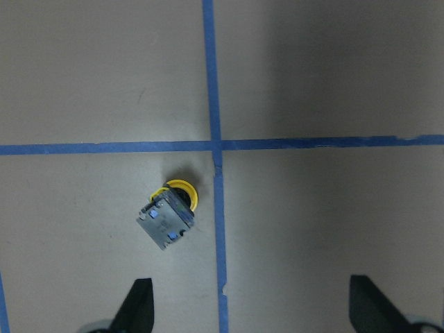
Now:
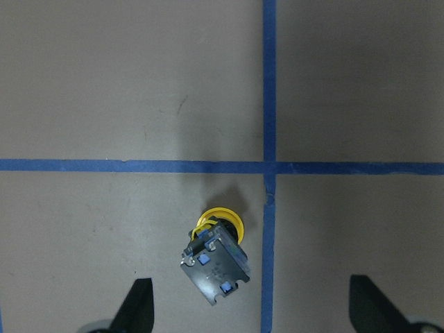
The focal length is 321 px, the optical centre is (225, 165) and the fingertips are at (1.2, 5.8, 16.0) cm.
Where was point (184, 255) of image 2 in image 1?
[141, 213]
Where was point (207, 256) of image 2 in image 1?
[156, 211]
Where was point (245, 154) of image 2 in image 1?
[195, 134]
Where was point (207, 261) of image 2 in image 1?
[156, 215]
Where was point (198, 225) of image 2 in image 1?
[156, 192]
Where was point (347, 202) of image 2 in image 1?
[282, 172]
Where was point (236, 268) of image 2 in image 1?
[180, 220]
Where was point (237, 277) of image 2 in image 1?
[181, 228]
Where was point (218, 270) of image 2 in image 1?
[165, 222]
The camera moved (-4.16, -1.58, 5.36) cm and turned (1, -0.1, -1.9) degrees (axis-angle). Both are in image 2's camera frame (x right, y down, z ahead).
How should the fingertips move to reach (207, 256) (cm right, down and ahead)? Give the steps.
Same point in image 1: (156, 211)
Lens distortion: small
With the camera's turn undone = (156, 211) rotated by (-1, 0.1, 1.9) degrees = (155, 214)
Parallax in x = 155 - 207 = -52 px
Pixels from centre = 155 - 225 = -70 px
Depth = (focal length * move right - pixels from centre * move ahead) / parallax = (321 * (-4.16) - (-70) * 5.36) / (-52) = (-1335.36 - (-375.2)) / (-52) = -960.16 / (-52) = 18.5 cm
Right of the camera = (x - centre x) * depth / focal length = (207 - 225) * 18.5 / 321 = -1.0 cm
Down from the camera = (y - centre y) * depth / focal length = (256 - 165) * 18.5 / 321 = 5.2 cm
Offset = (right, down, depth) - fingertips = (-1.0, 5.2, 18.5) - (1.2, 5.8, 16.0) = (-2.2, -0.6, 2.5) cm
Between the fingers? no
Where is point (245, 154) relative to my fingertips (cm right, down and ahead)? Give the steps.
Same point in image 1: (195, 134)
Lens distortion: small
With the camera's turn undone = (195, 134) rotated by (-1, 0.1, 1.9) degrees = (197, 139)
Parallax in x = 197 - 245 = -48 px
Pixels from centre = 197 - 225 = -28 px
Depth = (focal length * move right - pixels from centre * move ahead) / parallax = (321 * (-4.16) - (-28) * 5.36) / (-48) = (-1335.36 - (-150.08)) / (-48) = -1185.28 / (-48) = 24.7 cm
Right of the camera = (x - centre x) * depth / focal length = (245 - 225) * 24.7 / 321 = 1.5 cm
Down from the camera = (y - centre y) * depth / focal length = (154 - 165) * 24.7 / 321 = -0.8 cm
Offset = (right, down, depth) - fingertips = (1.5, -0.8, 24.7) - (1.2, 5.8, 16.0) = (0.3, -6.6, 8.7) cm
Between the fingers? no
